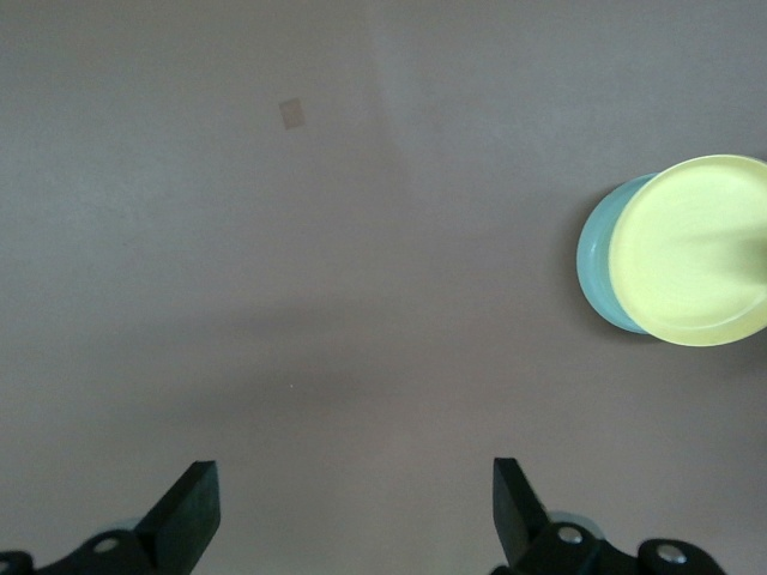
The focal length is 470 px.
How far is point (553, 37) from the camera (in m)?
0.481
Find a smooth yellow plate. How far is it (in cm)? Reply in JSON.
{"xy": [688, 244], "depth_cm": 45.8}
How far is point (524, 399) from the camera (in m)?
0.552
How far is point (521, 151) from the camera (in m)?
0.503
